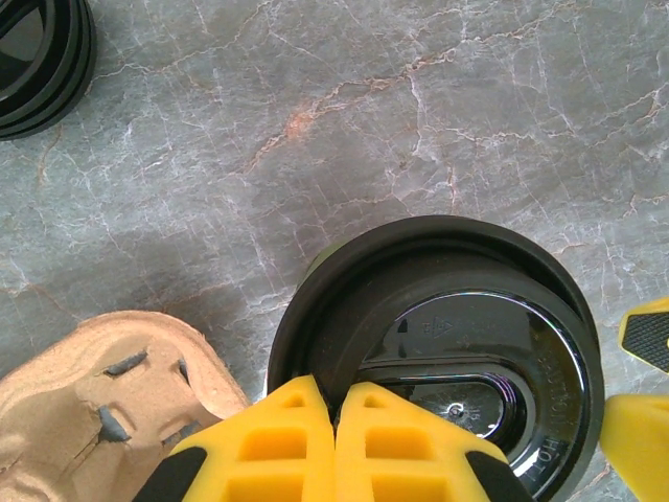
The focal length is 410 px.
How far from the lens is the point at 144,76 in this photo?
0.193 meters

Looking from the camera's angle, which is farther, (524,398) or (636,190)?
(636,190)

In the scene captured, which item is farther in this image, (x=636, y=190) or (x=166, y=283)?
(x=636, y=190)

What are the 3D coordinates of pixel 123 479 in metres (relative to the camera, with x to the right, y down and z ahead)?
(-0.105, 0.116, 0.207)

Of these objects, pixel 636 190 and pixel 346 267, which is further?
pixel 636 190

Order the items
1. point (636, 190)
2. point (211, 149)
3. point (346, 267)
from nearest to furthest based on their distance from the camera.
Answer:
point (346, 267)
point (211, 149)
point (636, 190)

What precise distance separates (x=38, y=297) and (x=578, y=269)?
0.289 meters

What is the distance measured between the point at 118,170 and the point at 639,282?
0.293 metres

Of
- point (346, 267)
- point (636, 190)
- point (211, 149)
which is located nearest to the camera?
point (346, 267)

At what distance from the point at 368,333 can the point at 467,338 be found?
0.026 m

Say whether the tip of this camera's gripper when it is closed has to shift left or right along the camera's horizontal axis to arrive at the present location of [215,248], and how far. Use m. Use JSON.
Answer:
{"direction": "left", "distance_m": 0.059}

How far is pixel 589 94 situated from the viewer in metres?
0.220

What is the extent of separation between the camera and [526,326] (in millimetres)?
94

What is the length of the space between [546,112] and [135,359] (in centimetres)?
25.2

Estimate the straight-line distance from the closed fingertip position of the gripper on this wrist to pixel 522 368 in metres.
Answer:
0.046

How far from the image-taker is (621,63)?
219 millimetres

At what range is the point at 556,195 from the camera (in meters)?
0.226

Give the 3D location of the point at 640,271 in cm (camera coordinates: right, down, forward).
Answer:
(18.2, 1.1, 23.9)

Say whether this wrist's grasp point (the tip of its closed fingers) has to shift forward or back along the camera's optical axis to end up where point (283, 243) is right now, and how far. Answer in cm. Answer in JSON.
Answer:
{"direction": "forward", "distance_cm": 11.9}

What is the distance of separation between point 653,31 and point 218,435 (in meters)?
0.286

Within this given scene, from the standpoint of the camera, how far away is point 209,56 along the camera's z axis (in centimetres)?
19.5

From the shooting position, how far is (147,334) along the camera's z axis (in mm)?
168

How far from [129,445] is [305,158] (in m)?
0.176

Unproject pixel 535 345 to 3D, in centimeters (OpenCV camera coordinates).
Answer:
(4.9, 2.2, 9.6)

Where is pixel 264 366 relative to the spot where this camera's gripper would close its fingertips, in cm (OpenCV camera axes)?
(-3.6, 2.7, 12.7)

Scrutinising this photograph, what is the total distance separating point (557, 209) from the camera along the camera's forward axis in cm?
22.7

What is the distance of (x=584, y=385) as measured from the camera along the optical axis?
3.83 inches
